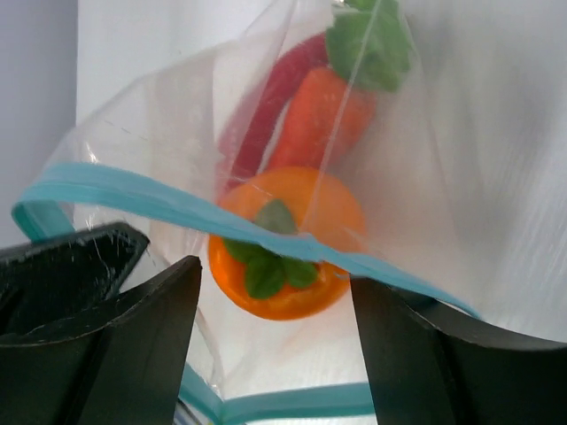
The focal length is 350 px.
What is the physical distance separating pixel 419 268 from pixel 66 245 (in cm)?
16.2

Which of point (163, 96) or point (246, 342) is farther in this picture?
point (163, 96)

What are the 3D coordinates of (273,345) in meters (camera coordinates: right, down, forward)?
(-0.008, 0.101, 0.268)

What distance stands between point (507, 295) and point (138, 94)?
1.249 ft

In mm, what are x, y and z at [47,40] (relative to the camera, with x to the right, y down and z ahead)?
(-357, -265, 519)

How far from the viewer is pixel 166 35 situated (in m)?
0.331

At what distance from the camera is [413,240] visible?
0.187 m

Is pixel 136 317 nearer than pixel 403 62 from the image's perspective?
Yes

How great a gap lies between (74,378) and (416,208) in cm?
16.8

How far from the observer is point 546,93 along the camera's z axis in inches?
5.65

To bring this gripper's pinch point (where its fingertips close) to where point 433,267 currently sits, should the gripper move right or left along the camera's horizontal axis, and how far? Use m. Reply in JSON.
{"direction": "right", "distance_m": 0.082}

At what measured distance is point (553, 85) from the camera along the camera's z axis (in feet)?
0.465

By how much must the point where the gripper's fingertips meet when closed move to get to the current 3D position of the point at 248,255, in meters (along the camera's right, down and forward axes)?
(-0.012, -0.003, 0.004)

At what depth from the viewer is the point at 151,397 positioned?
3.65 inches

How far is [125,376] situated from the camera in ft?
0.252

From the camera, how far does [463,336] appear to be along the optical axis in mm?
69

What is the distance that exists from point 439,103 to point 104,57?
42.6 cm

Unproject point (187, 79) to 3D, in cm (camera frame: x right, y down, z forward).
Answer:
(-8.7, -12.4, 31.4)

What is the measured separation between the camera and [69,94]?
55.8cm

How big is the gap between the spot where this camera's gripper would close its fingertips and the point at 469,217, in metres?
0.098

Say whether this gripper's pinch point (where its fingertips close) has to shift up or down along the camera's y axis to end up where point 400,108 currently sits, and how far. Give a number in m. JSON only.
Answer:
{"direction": "up", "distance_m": 0.077}

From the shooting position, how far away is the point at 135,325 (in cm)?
8.2

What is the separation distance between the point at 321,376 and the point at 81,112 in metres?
0.486

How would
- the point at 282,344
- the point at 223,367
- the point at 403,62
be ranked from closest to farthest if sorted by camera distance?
the point at 403,62
the point at 282,344
the point at 223,367

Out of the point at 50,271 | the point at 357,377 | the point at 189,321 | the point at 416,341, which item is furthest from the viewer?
the point at 357,377

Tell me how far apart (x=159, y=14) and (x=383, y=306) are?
358mm

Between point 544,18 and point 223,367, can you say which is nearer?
point 544,18
